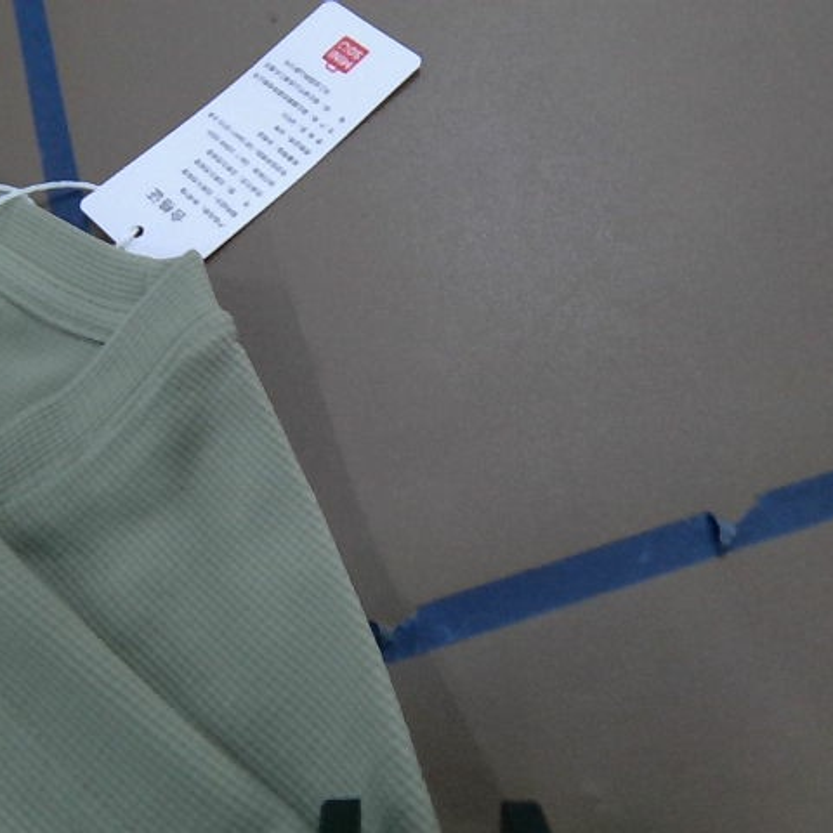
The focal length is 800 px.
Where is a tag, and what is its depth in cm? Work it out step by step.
Pixel: (219, 169)
Opposite edges: (125, 244), (383, 33)
Size in pixels = √((383 − 125)² + (244 − 33)²) = 333 px
Physical size ≈ 10.0 cm
Distance = focal length × physical size / size in pixels = 800 × 10.0 / 333 = 24.0 cm
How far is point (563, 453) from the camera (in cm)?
18.5
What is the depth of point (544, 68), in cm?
22.9
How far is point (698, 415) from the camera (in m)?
0.187
